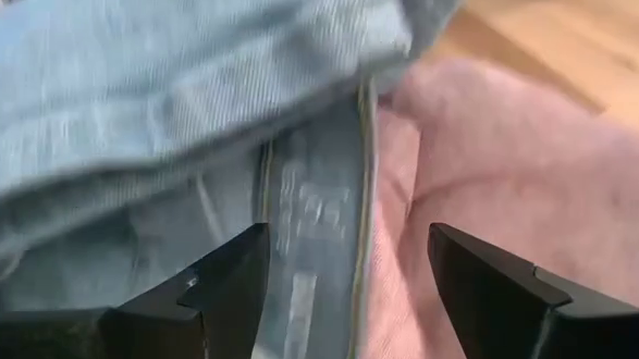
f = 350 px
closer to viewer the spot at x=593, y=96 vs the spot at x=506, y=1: The spot at x=593, y=96.
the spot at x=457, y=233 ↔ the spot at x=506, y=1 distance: 31.3 cm.
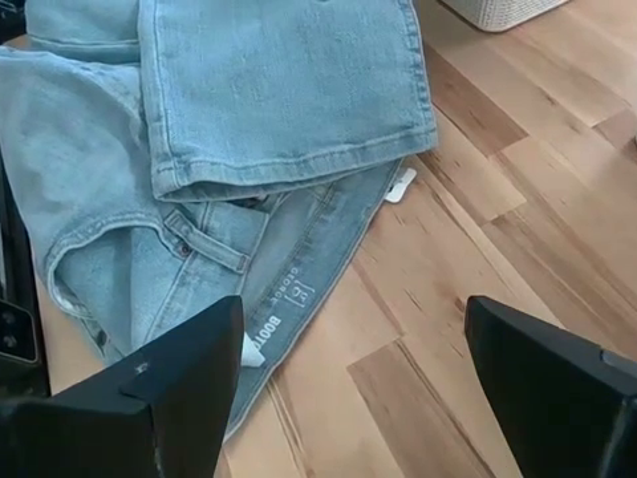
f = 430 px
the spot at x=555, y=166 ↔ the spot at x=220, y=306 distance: 32.0 cm.
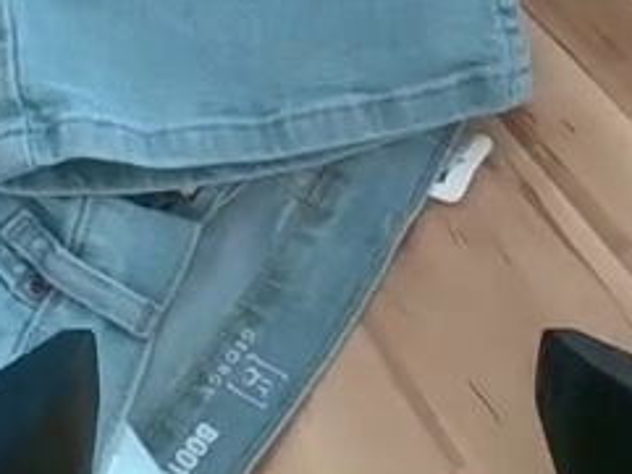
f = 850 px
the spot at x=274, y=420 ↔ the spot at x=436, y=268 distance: 8.6 cm.
